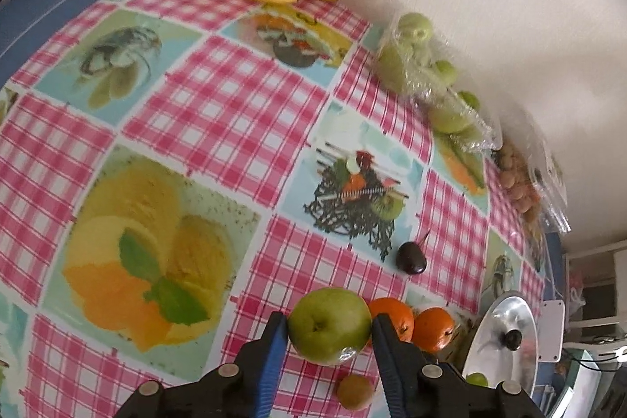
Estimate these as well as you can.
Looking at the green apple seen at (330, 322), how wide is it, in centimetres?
Approximately 3.7 centimetres
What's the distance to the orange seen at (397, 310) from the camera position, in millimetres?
Approximately 178 millimetres
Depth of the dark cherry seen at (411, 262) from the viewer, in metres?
Approximately 0.209 metres
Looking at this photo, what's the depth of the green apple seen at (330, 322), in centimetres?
Approximately 10.9 centimetres
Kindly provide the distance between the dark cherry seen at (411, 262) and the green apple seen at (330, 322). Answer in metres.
Approximately 0.121 metres
